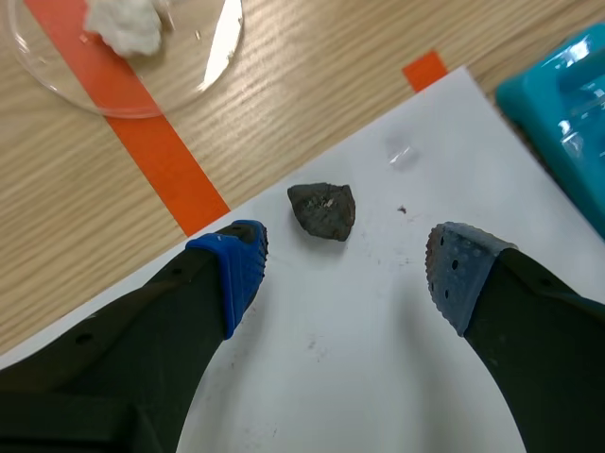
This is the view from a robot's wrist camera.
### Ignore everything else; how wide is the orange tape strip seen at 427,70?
About 0.5 inches

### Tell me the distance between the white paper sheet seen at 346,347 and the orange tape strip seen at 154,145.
About 4.4 inches

